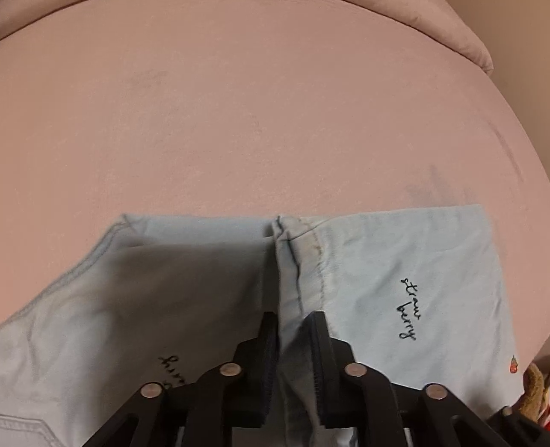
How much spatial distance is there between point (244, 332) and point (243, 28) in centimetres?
26.6

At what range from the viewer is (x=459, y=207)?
0.184 m

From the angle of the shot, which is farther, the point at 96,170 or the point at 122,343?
the point at 96,170

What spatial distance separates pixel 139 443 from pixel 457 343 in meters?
0.177

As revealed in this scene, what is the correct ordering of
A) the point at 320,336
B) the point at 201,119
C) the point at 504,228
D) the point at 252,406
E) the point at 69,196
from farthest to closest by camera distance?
1. the point at 504,228
2. the point at 201,119
3. the point at 69,196
4. the point at 320,336
5. the point at 252,406

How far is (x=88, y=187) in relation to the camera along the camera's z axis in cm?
12.0

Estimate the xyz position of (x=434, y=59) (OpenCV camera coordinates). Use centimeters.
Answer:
(27.0, -30.5, 34.8)

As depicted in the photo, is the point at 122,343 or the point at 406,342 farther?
the point at 406,342

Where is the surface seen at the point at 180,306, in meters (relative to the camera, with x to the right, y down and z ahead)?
(-0.041, 0.034, 0.105)

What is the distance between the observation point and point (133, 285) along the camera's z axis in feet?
0.339

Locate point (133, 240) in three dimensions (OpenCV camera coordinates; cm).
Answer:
(-6.7, 0.6, 11.4)

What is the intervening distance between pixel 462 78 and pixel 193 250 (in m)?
0.546

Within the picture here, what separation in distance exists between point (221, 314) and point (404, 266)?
10.3 centimetres

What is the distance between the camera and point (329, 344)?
0.269ft

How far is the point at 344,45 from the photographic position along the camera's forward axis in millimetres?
251

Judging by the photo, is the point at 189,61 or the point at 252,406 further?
the point at 189,61

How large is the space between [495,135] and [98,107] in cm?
50.6

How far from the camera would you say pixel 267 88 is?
182 millimetres

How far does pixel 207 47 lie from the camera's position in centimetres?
18.8

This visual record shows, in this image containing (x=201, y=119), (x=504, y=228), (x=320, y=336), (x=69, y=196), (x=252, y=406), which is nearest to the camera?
(x=252, y=406)

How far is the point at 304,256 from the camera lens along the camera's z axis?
0.117 metres

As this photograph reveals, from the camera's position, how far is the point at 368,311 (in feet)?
0.400

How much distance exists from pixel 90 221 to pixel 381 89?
26.4 centimetres
